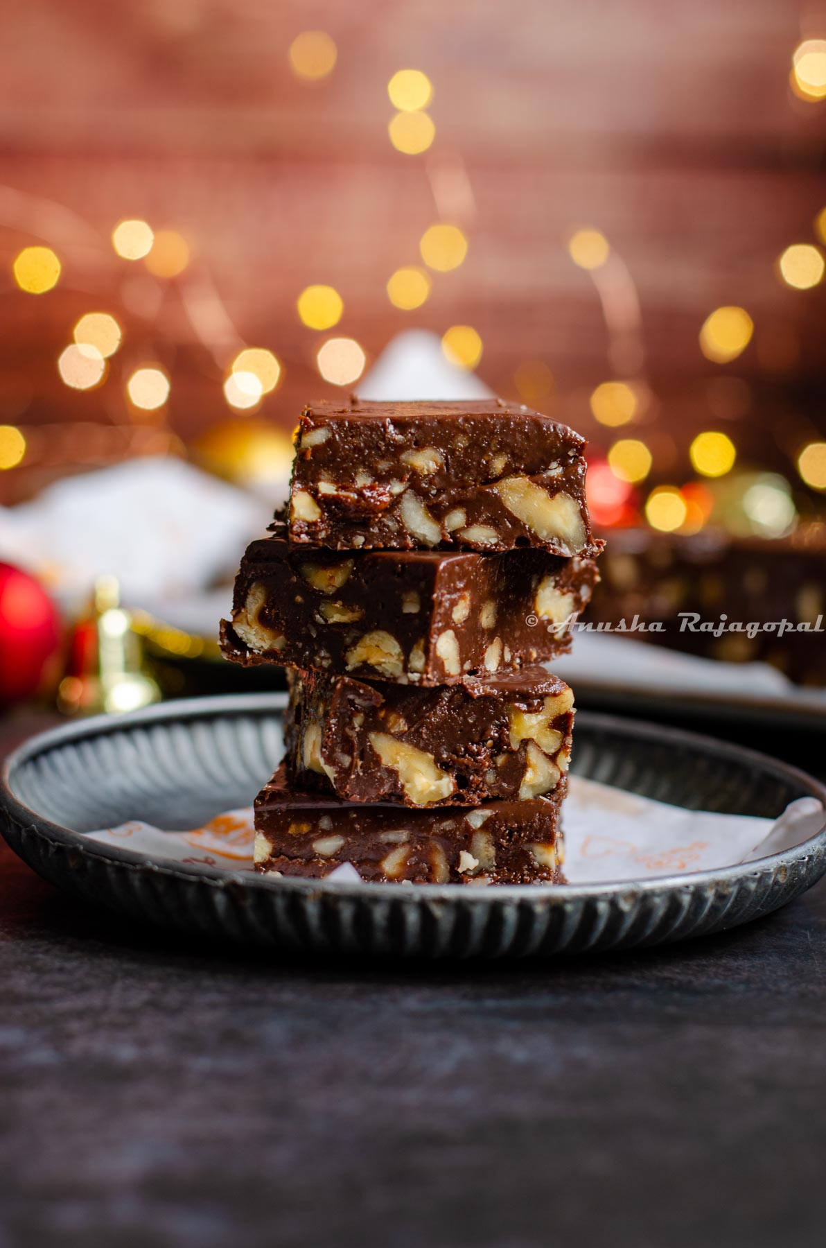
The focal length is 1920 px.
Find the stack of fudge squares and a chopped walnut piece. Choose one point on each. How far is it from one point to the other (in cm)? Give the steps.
Stack of fudge squares: pixel (420, 642), depth ≈ 31.2 cm
Chopped walnut piece: pixel (544, 512), depth ≈ 32.6 cm
Gap across the image ≈ 3.0 cm
Depth gap = 32.6 - 31.2 = 1.4 cm
Straight-line distance = √(gap across the image² + depth gap²) = √(3.0² + 1.4²) = 3.3 cm
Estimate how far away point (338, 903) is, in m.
0.276
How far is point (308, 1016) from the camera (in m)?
0.273
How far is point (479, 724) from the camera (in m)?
0.325
